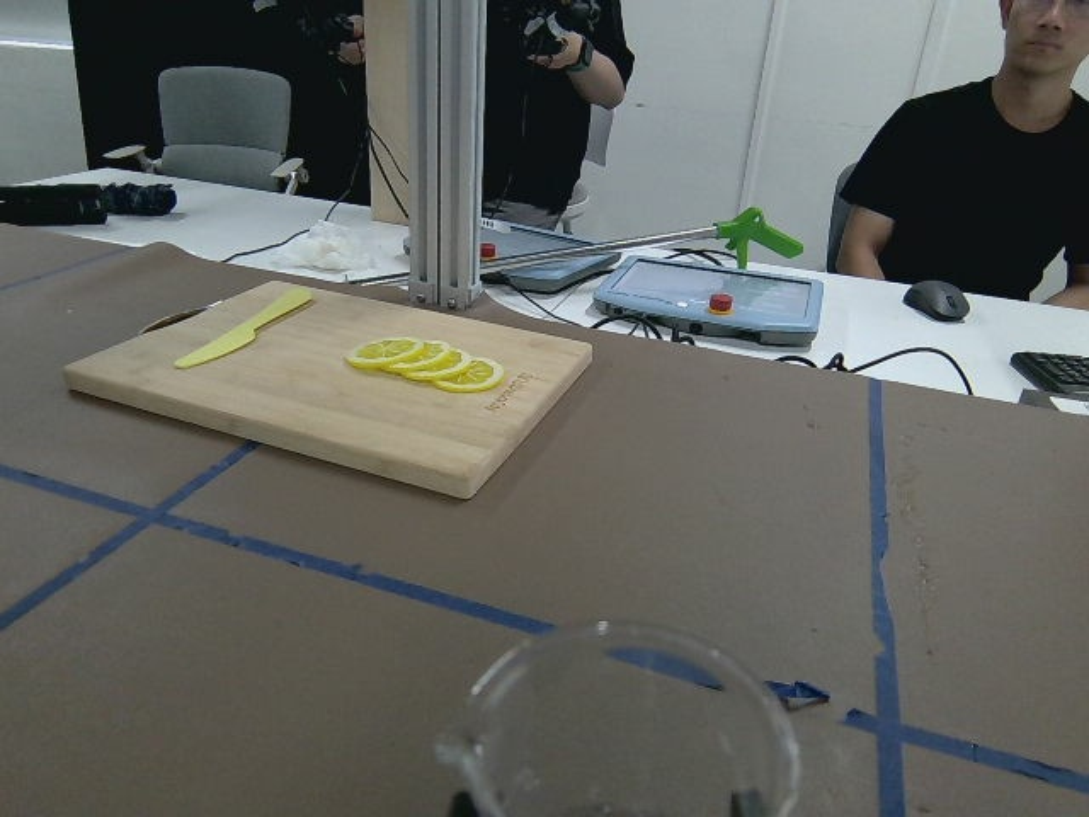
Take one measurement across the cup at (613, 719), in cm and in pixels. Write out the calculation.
Physical span ≈ 14.4 cm
Opposite edges: (455, 719), (786, 719)
Apparent span = 786 - 455 = 331 px
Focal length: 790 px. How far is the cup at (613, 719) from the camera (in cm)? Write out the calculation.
Distance = focal length × physical span / apparent span = 790 × 14.4 / 331 = 34.4 cm
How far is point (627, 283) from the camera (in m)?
1.114
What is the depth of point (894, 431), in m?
0.595
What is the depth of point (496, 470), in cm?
51.3
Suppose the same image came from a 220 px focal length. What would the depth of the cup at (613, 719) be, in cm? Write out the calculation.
Distance = focal length × physical span / apparent span = 220 × 14.4 / 331 = 9.6 cm
